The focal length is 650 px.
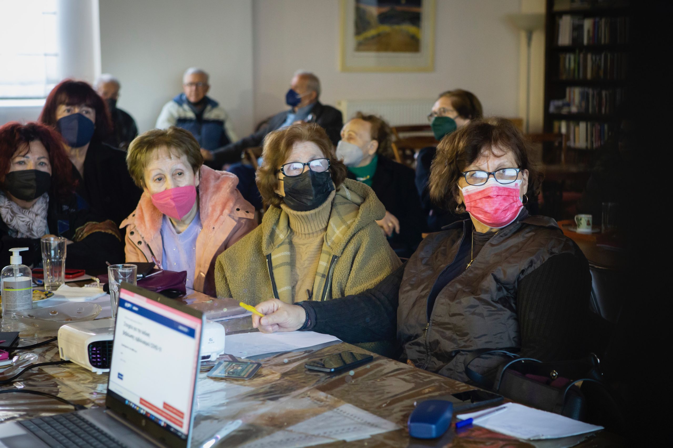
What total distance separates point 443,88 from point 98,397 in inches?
268

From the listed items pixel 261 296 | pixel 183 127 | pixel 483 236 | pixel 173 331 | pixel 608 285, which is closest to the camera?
pixel 608 285

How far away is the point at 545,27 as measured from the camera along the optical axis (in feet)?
23.5

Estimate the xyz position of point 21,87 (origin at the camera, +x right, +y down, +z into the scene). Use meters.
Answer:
(-2.63, -1.15, 5.44)

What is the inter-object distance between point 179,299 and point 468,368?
3.17 ft

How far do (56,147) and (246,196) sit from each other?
3.31 ft

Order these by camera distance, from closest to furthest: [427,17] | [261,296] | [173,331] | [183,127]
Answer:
[173,331] → [261,296] → [183,127] → [427,17]

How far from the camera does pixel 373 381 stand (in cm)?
130

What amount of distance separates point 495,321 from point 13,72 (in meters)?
5.14

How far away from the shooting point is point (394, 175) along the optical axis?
145 inches

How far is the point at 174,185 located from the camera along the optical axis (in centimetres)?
236

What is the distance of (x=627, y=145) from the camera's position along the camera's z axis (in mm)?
334

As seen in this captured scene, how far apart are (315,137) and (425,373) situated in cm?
99

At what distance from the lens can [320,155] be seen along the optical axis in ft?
6.86

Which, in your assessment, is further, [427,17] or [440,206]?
[427,17]

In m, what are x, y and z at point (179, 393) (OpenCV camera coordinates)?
(-0.23, 0.25, 0.96)

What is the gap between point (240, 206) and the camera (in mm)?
2436

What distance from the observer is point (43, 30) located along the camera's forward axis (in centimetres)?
547

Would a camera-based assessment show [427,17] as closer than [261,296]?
No

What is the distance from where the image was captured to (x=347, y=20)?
22.2 feet

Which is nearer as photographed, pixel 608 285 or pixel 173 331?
pixel 608 285

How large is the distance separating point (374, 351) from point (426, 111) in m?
5.93

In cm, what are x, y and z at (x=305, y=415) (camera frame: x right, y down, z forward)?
(-5, 33, 114)
